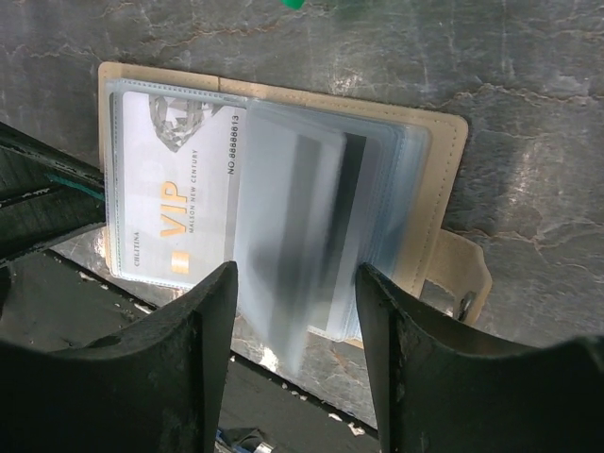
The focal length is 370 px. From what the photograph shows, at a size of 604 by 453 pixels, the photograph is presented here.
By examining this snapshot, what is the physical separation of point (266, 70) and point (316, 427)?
178mm

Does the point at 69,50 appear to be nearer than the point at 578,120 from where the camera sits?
No

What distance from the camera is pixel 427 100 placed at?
130 millimetres

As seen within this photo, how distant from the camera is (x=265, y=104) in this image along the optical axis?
0.485ft

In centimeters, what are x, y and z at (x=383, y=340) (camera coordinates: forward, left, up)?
(10.0, -2.3, -3.1)

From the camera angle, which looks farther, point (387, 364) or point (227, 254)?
point (227, 254)

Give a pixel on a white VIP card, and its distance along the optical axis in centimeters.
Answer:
(180,202), 16.6 centimeters

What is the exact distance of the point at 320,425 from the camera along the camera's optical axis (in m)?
0.194

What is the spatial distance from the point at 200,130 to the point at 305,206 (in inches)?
2.32

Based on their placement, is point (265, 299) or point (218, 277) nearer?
point (218, 277)

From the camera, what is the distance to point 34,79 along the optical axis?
0.203m

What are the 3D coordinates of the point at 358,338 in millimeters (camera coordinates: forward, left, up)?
(165, -26, -49)

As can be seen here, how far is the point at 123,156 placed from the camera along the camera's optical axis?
162mm

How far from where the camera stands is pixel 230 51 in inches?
6.02

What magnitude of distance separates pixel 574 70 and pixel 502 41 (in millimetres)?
23

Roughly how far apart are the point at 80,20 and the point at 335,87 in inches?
5.31

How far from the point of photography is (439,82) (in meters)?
0.127

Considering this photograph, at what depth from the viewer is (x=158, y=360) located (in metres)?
0.067
